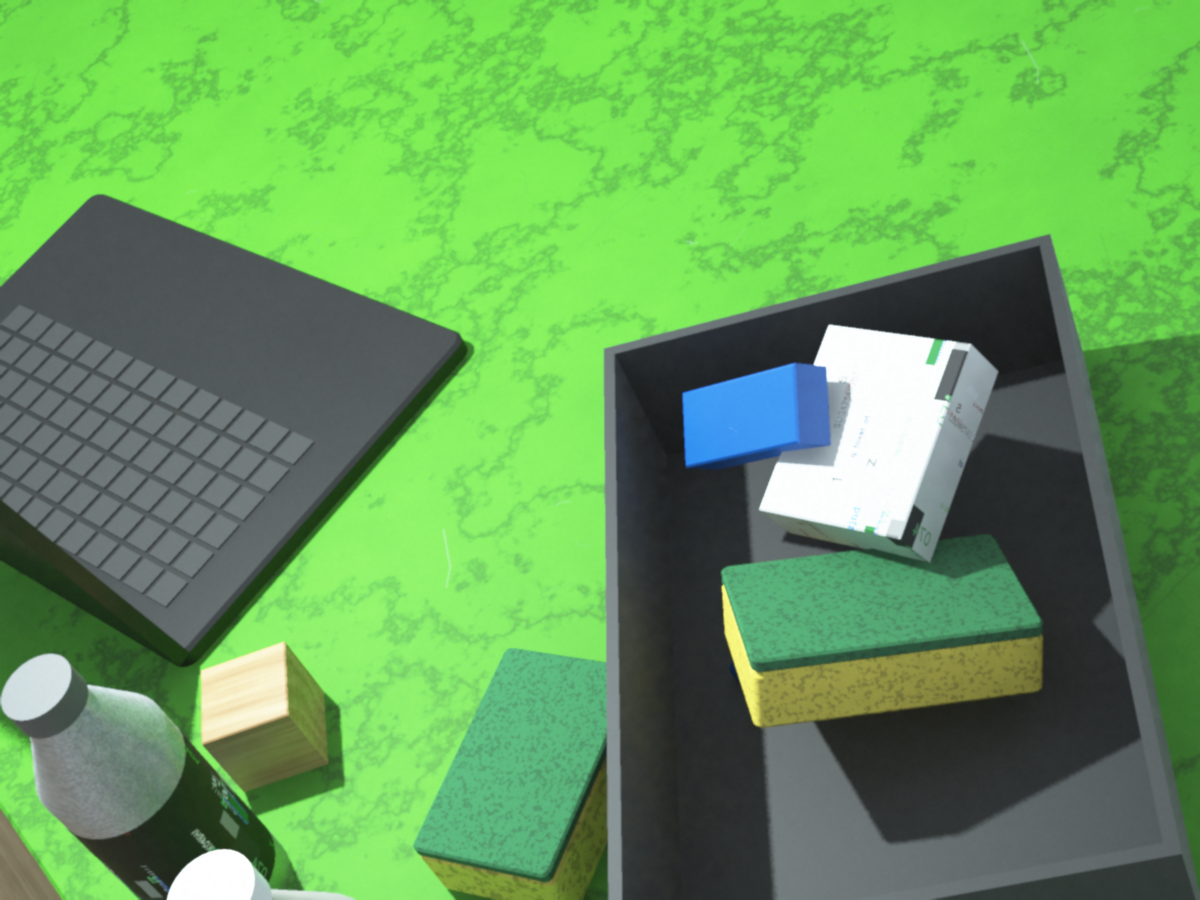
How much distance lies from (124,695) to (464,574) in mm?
201

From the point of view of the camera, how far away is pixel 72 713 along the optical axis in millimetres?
821

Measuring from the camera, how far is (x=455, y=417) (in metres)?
1.077

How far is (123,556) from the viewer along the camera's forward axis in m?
1.077

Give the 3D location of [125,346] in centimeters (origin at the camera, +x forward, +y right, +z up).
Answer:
(118.7, -26.0, 5.7)

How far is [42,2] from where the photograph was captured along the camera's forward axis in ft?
4.874

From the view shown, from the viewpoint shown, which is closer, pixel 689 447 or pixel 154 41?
pixel 689 447

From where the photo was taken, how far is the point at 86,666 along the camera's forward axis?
105.5cm

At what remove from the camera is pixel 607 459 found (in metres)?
0.916

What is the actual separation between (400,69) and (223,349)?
0.232 metres

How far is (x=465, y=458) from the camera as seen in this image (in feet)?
3.464

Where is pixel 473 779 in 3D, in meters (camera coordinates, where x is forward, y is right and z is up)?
(0.884, -0.052, -0.135)

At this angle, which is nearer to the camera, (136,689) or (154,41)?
(136,689)

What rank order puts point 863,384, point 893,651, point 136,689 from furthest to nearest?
1. point 136,689
2. point 863,384
3. point 893,651

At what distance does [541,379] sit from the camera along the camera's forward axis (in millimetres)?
1073

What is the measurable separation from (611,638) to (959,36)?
1.445 ft

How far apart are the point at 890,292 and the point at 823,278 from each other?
0.123 m
